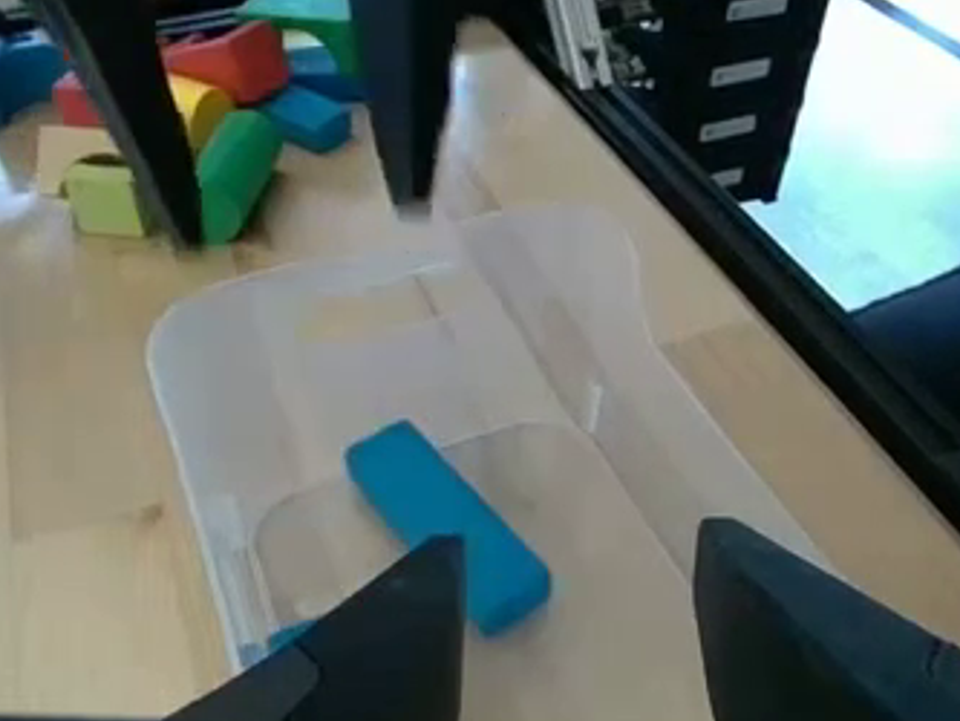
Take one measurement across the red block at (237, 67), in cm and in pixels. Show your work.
Physical span ≈ 4.6 cm
Edge pixels: (194, 80), (285, 53)
Span in pixels = √((285 - 194)² + (80 - 53)²) = 95 px
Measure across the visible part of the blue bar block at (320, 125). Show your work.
Physical span ≈ 4.6 cm
Edge pixels: (266, 102), (351, 138)
Span in pixels = √((351 - 266)² + (138 - 102)²) = 92 px
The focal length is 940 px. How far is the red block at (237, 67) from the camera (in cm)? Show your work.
Distance from the camera = focal length × physical span / span in pixels = 940 × 4.6 / 95 = 45.5 cm
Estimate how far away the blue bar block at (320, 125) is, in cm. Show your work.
Distance from the camera = focal length × physical span / span in pixels = 940 × 4.6 / 92 = 47.0 cm
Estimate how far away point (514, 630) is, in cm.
27.3
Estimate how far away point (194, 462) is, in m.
0.315
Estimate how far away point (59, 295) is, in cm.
38.2
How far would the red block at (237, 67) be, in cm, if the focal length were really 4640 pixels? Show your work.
Distance from the camera = focal length × physical span / span in pixels = 4640 × 4.6 / 95 = 224.7 cm
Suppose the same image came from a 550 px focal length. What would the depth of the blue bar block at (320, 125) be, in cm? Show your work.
Distance from the camera = focal length × physical span / span in pixels = 550 × 4.6 / 92 = 27.5 cm
